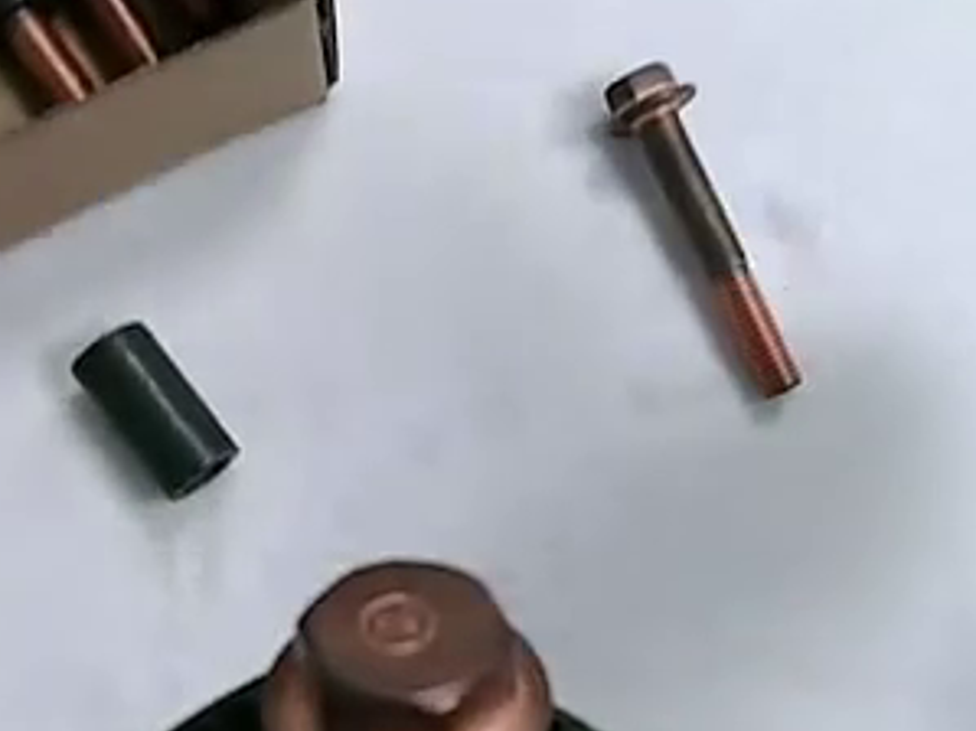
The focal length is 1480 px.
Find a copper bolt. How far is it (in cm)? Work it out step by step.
Pixel: (647, 99)
Edges: (634, 74), (800, 381)
Apparent size = √((800 - 634)² + (381 - 74)²) = 349 px
Actual size ≈ 6.9 cm
Depth = focal length × actual size / apparent size = 1480 × 6.9 / 349 = 29.3 cm
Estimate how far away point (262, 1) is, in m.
0.283
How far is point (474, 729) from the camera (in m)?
0.112
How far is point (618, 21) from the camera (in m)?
0.305
